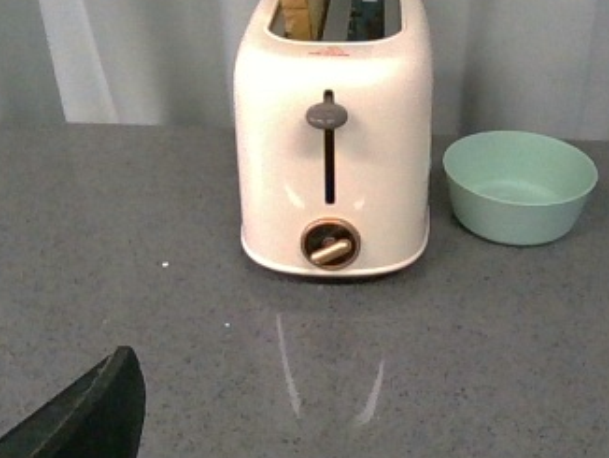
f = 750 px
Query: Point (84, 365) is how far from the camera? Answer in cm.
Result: 46.8 centimetres
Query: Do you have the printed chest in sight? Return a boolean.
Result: false
